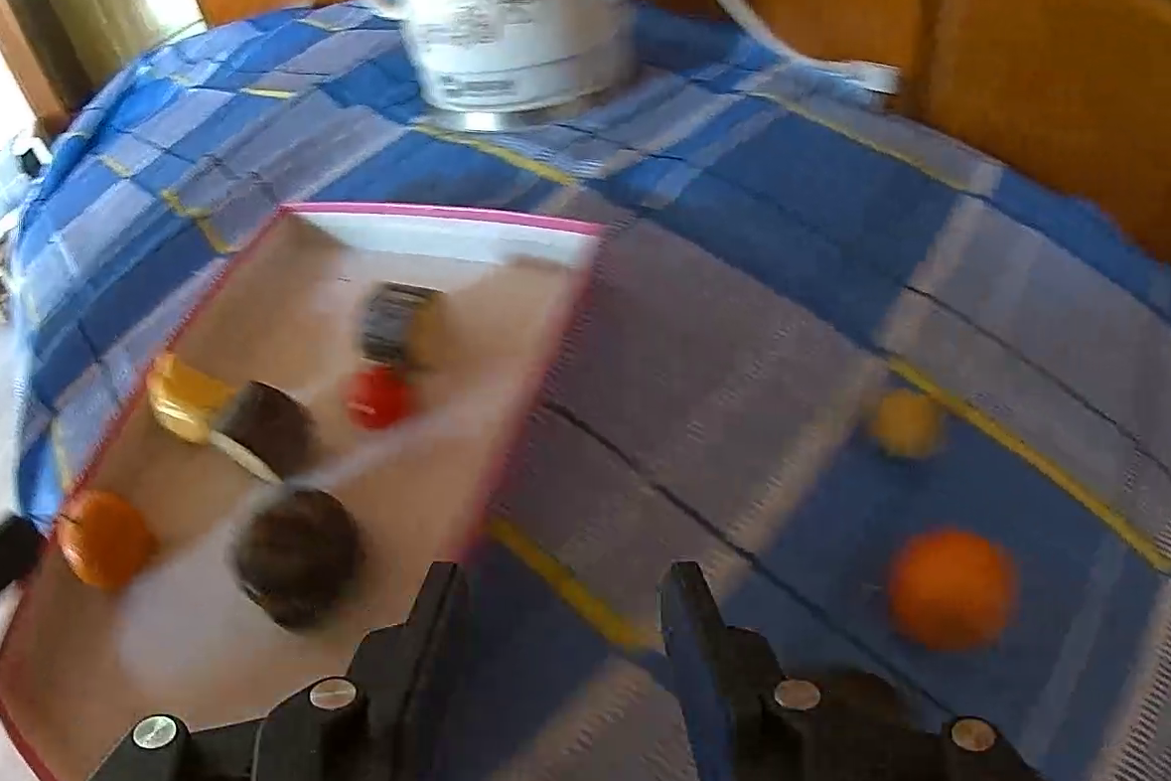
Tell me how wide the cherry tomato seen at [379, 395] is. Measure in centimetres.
2.6 centimetres

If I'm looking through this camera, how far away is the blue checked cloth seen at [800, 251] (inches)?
10.5 inches

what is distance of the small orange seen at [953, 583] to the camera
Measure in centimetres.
14.8 centimetres

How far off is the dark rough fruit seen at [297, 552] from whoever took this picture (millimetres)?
182 millimetres

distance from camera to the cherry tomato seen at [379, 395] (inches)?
9.0 inches

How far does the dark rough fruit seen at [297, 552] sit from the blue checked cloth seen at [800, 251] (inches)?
9.7 inches

